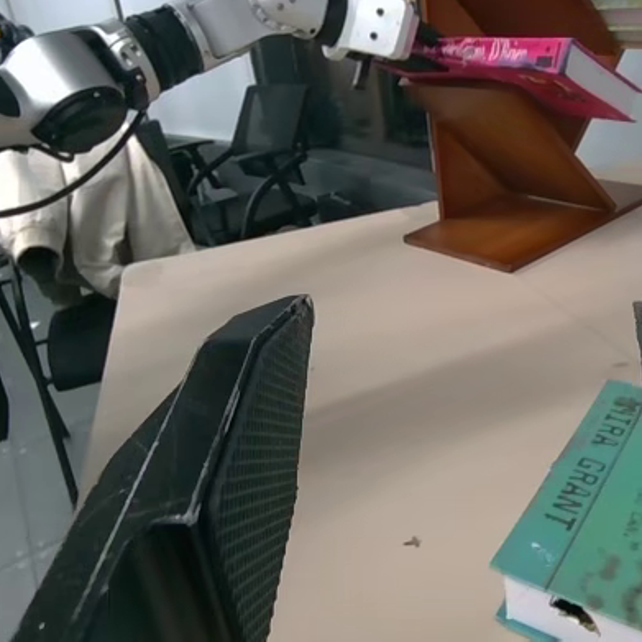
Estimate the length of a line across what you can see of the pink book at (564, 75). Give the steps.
Physical size ≈ 19.9 cm
Edge pixels: (431, 46), (639, 92)
Size in pixels = √((639 - 431)² + (92 - 46)²) = 213 px
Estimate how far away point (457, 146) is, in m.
0.789
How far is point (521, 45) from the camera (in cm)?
55.1
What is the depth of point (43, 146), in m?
0.459
